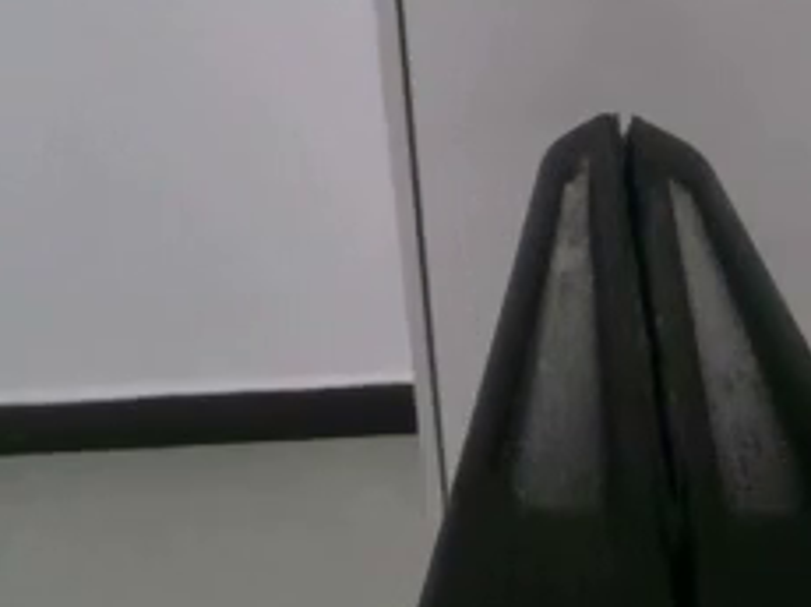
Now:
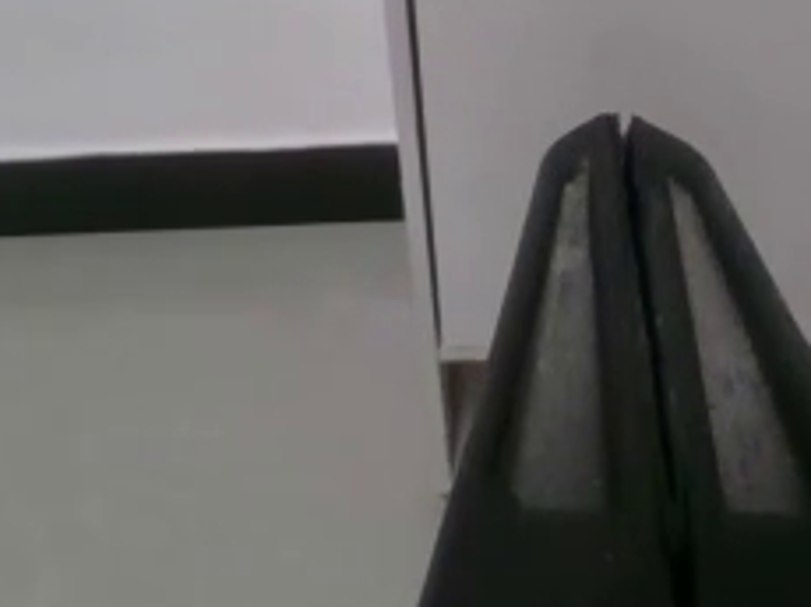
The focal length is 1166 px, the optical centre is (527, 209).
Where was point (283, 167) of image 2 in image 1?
[322, 400]
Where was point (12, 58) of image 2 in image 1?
[104, 329]
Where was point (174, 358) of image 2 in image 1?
[238, 566]
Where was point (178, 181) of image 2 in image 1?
[235, 411]
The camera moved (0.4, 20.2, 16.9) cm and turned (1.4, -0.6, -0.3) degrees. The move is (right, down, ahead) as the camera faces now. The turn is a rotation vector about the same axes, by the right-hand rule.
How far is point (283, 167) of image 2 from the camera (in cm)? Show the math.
In image 1: (322, 400)
Lens distortion: small
With the camera's turn undone = (322, 400) rotated by (-1.4, 0.6, 0.3) degrees = (333, 428)
Disparity in y = 428 - 167 = 261 px
Pixels from centre = 428 - 209 = 219 px
Depth = (focal length * move down - pixels from centre * move ahead) / disparity = (1166 * 20.2 - 219 * 16.9) / 261 = (23553.2 - 3701.1) / 261 = 19852.1 / 261 = 76.1 cm
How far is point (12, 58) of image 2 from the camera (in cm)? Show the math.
In image 1: (104, 329)
Lens distortion: small
With the camera's turn undone = (104, 329) rotated by (-1.4, 0.6, 0.3) degrees = (116, 355)
Disparity in y = 355 - 58 = 297 px
Pixels from centre = 355 - 209 = 146 px
Depth = (focal length * move down - pixels from centre * move ahead) / disparity = (1166 * 20.2 - 146 * 16.9) / 297 = (23553.2 - 2467.4) / 297 = 21085.8 / 297 = 71.0 cm
